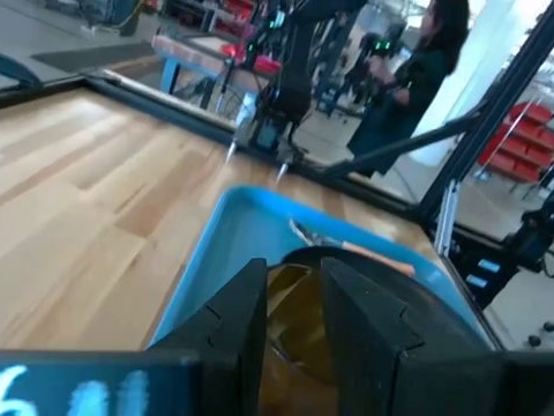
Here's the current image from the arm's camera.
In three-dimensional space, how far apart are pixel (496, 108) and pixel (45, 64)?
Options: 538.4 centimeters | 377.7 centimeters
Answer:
377.7 centimeters
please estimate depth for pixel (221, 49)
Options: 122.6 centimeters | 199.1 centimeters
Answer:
199.1 centimeters
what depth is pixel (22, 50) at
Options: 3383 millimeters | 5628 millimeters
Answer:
3383 millimeters
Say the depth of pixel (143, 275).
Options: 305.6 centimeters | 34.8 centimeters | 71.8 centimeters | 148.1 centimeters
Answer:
34.8 centimeters
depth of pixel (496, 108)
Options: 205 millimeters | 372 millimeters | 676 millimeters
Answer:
676 millimeters
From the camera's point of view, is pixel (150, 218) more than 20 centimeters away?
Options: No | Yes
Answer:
Yes
